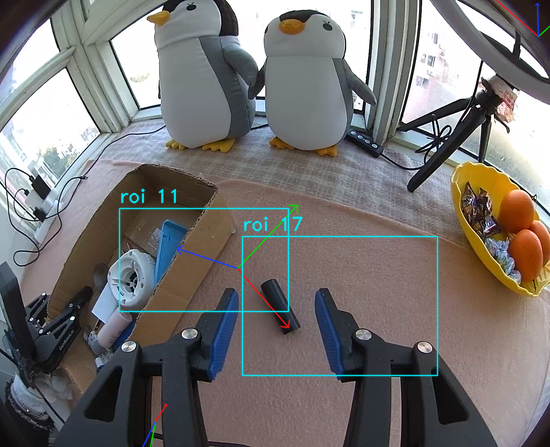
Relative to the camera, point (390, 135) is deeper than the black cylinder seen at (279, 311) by 0.11 metres.
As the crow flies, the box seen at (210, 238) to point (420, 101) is 0.38 metres.
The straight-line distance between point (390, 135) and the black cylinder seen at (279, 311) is 0.32 metres.
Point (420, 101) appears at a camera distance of 0.23 metres.
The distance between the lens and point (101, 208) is 0.21 metres.
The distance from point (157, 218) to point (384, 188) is 0.31 metres.
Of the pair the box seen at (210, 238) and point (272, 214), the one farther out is point (272, 214).
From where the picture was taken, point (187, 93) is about 0.24 metres away.
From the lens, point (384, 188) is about 0.25 metres away.
